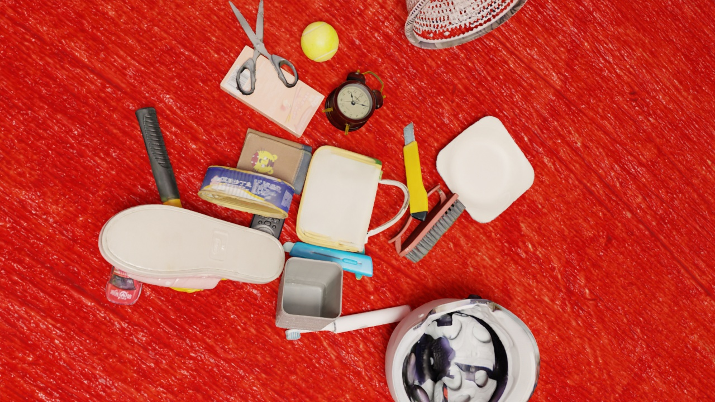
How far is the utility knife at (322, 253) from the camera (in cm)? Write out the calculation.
Edge pixels: (284, 243), (373, 273)
Real span parallel to the image plane: about 15.8 cm
Apparent span = sqrt((373 - 284)^2 + (273 - 243)^2) = 94 px
Focal length: about 510 px
Depth = focal length * real span / apparent span = 510 * 15.8 / 94 = 85.7 cm
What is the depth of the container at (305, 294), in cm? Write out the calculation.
Edge pixels: (309, 259), (309, 330)
Real span parallel to the image plane: about 11.4 cm
Apparent span = 330 - 259 = 71 px
Depth = focal length * real span / apparent span = 510 * 11.4 / 71 = 81.9 cm
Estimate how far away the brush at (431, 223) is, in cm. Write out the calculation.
Edge pixels: (453, 193), (401, 256)
Real span parallel to the image plane: about 14.6 cm
Apparent span = sqrt((453 - 401)^2 + (256 - 193)^2) = 82 px
Depth = focal length * real span / apparent span = 510 * 14.6 / 82 = 90.8 cm
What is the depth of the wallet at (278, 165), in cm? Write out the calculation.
Edge pixels: (241, 151), (307, 171)
Real span parallel to the image plane: about 11.5 cm
Apparent span = sqrt((307 - 241)^2 + (171 - 151)^2) = 69 px
Depth = focal length * real span / apparent span = 510 * 11.5 / 69 = 85.0 cm
